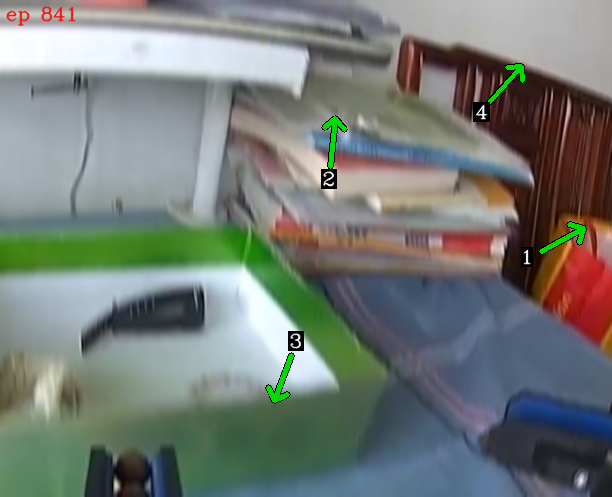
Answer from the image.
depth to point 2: 527 millimeters
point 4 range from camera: 993 millimeters
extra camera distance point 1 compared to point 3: 762 millimeters
